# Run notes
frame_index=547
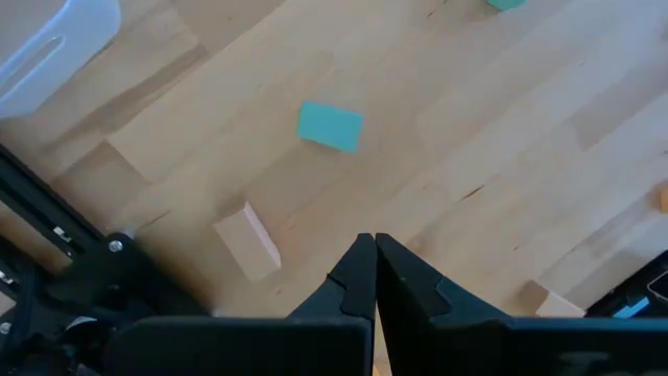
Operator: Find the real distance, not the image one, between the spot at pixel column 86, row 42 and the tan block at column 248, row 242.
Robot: ~0.187 m.
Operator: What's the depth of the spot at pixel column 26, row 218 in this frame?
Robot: ~0.255 m.
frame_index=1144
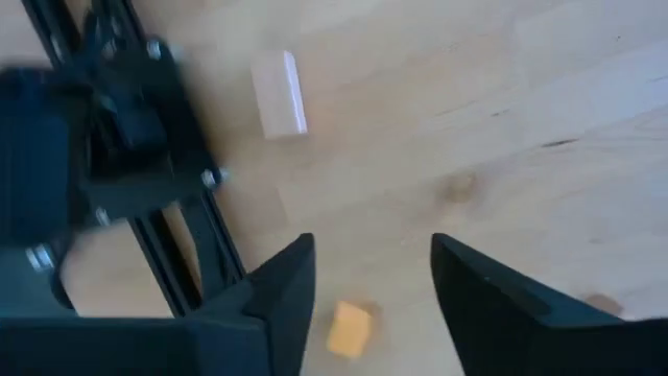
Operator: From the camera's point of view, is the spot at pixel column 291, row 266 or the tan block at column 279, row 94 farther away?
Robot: The tan block at column 279, row 94.
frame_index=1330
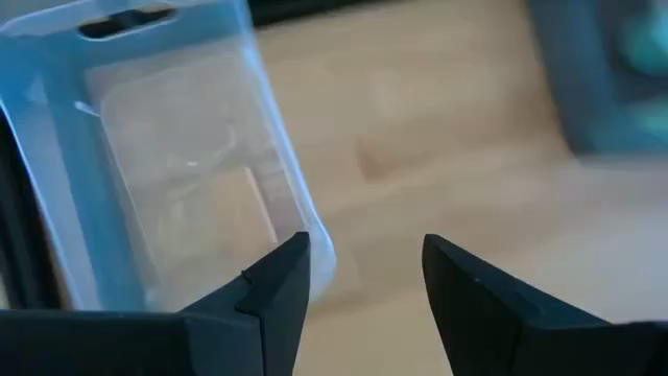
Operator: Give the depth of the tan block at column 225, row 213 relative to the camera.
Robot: ~0.271 m.
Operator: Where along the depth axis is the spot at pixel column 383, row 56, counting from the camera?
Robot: ~0.294 m.
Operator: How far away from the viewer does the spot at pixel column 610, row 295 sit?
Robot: ~0.299 m.
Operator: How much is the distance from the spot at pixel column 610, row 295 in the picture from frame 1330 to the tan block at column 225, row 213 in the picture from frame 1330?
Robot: ~0.343 m.
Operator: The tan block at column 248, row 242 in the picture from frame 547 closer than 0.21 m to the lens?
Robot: No.
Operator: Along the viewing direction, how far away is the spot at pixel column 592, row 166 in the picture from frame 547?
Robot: ~0.369 m.
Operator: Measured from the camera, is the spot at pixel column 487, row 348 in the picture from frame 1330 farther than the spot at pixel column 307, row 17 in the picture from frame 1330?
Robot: No.
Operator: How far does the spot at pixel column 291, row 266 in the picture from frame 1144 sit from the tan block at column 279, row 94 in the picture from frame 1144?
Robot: ~0.222 m.
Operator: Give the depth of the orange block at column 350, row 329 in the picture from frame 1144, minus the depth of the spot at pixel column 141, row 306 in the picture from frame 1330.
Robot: 0.054 m.
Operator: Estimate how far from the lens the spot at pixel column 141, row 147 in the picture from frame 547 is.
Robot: ~0.273 m.
